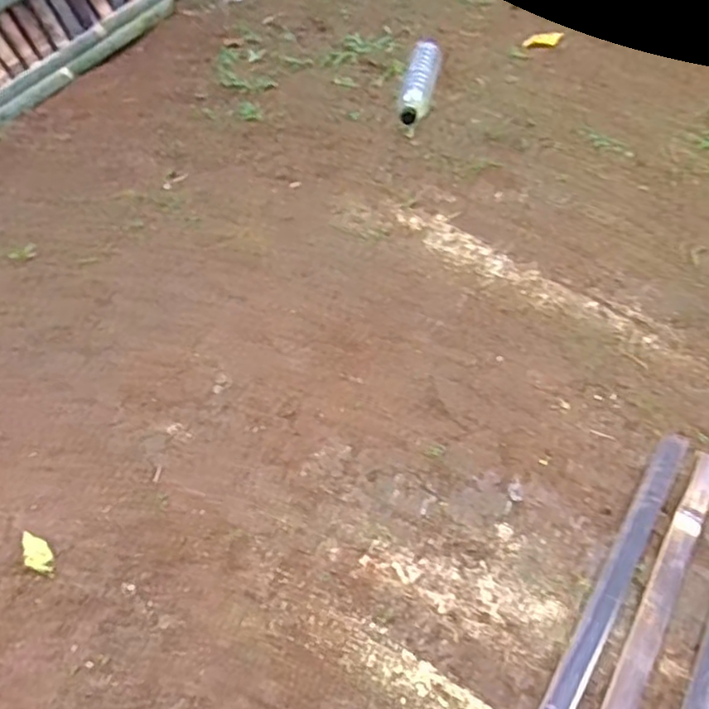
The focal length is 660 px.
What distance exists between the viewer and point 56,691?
660 millimetres

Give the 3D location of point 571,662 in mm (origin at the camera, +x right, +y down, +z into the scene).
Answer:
(204, 289, 620)

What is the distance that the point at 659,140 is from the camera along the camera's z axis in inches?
46.98

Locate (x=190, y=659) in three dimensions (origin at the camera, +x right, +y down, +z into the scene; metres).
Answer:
(-0.166, 0.309, 0.669)

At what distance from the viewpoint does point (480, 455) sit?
788mm

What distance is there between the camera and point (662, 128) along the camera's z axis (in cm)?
122.1

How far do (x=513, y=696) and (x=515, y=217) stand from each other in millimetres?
731

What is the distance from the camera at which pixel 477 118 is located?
1.284 m

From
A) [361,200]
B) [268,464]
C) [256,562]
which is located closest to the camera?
[256,562]

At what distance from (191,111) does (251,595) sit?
1.091m

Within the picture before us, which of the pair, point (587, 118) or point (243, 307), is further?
point (587, 118)

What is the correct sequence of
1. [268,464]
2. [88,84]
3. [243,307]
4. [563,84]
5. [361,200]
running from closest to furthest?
[268,464] → [243,307] → [361,200] → [563,84] → [88,84]

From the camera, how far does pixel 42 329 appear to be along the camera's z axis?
1.014m

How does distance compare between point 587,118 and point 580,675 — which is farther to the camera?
point 587,118

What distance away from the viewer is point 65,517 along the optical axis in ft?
2.603

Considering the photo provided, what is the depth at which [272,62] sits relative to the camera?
1536 millimetres

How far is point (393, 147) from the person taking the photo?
1.254 meters

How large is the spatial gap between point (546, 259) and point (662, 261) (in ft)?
0.543

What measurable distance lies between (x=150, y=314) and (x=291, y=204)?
0.335 m

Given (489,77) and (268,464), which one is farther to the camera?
(489,77)

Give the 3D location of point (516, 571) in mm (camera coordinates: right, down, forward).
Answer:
(170, 227, 694)

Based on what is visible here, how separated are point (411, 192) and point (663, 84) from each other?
624mm

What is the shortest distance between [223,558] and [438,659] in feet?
0.844
